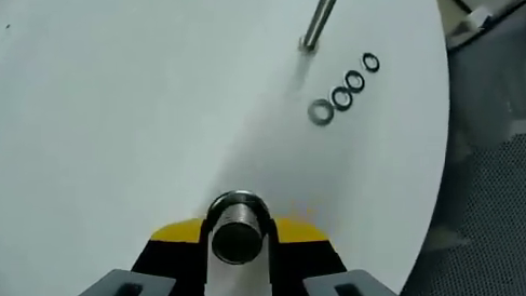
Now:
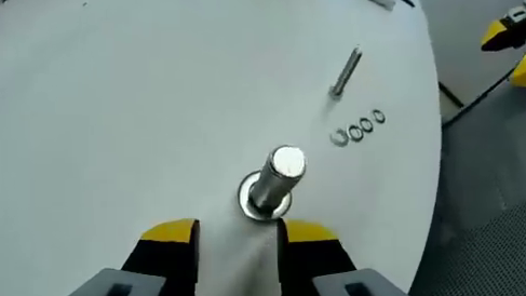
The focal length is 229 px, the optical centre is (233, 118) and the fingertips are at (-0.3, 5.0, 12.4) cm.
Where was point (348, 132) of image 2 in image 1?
[332, 100]
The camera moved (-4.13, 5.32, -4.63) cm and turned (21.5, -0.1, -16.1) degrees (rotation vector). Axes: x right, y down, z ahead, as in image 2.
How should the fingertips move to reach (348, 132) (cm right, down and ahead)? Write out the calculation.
In image 1: (332, 100)
Lens distortion: significant, but it mostly cancels in the depth
With the camera's turn undone = (332, 100) rotated by (-21.5, 0.1, 16.1) degrees = (328, 218)
Disparity in y = 218 − 132 = 86 px
Pixels from centre = 218 − 118 = 100 px
Depth = (focal length × move down − pixels from centre × move ahead) ÷ disparity = (229 × 5.32 − 100 × (-4.63)) ÷ 86 = (1218.28 − (-463)) ÷ 86 = 1681.28 ÷ 86 = 19.5 cm
Right of the camera ≈ 10.7 cm
Down from the camera ≈ 1.3 cm
From the fingertips = (right, down, depth) − fingertips = (10.7, 1.3, 19.5) − (-0.3, 5.0, 12.4) = (11.0, -3.7, 7.1) cm
Between the fingers? no
